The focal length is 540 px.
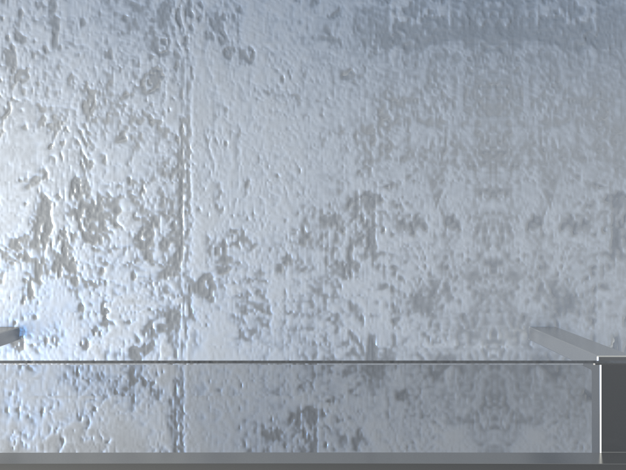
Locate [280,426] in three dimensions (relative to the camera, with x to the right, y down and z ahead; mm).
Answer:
(-26, 158, 447)

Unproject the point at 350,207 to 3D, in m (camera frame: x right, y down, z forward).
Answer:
(0.04, -0.03, 0.64)

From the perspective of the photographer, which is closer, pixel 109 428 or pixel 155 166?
pixel 109 428

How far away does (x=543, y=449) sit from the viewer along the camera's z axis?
447mm

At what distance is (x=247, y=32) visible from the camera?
637 mm

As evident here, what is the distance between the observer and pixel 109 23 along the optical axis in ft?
2.09

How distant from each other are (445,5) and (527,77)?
127 mm

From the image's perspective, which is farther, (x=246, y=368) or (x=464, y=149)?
(x=464, y=149)

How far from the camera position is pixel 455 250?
0.64 meters

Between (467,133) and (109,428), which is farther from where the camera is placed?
(467,133)

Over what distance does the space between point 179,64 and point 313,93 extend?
6.3 inches

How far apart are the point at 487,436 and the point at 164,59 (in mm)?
525

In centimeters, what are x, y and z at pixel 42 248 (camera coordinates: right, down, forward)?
(-32, 2, 64)

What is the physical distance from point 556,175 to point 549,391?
0.95ft

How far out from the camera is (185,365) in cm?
45

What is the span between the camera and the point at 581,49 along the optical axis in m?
0.64

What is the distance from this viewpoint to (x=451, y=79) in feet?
2.09

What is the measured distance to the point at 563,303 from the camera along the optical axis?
0.64 m

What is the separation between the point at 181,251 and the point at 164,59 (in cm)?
23

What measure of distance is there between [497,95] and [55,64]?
520mm

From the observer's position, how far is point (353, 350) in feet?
2.09
